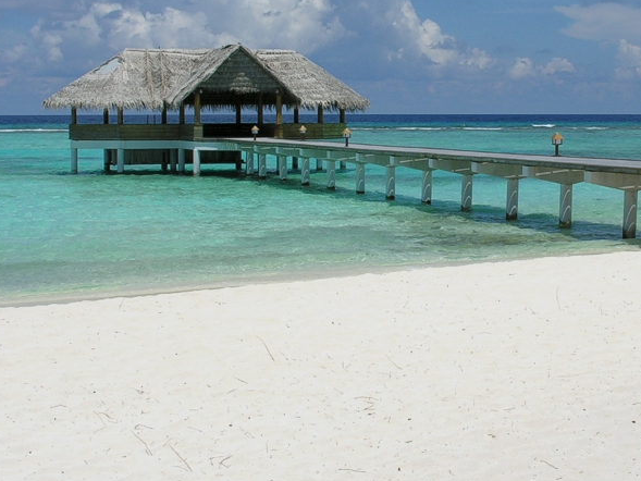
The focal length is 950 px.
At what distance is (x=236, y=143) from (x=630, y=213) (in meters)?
14.7

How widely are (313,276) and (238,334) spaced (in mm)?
4462

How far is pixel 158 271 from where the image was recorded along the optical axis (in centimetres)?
1178

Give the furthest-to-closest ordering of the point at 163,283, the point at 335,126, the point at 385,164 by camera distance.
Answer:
the point at 335,126 > the point at 385,164 > the point at 163,283

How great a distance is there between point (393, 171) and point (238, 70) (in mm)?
8596

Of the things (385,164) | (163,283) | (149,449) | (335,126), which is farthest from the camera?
(335,126)

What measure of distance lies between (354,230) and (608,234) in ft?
13.4

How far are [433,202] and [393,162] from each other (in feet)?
4.33

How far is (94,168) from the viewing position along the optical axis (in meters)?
33.8

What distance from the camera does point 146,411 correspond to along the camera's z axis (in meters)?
5.27

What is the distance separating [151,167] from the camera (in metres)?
32.3

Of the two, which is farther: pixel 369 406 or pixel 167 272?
pixel 167 272

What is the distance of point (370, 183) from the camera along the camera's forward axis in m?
27.4

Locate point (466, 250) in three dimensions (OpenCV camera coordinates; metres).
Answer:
(2.03, 0.14, 13.21)

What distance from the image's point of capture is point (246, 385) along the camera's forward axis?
5.59 m

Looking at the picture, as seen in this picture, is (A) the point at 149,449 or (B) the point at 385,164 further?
(B) the point at 385,164

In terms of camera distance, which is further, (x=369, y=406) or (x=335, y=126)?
(x=335, y=126)

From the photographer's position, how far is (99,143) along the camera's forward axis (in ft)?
91.8

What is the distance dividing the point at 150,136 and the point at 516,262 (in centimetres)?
2040

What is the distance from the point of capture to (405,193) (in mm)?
22886

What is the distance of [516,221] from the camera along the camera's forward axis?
16.4 m

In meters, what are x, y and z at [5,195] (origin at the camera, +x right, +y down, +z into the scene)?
(-7.18, -1.08, 22.64)

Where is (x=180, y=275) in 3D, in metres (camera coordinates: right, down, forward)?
(-1.63, 0.40, 11.44)
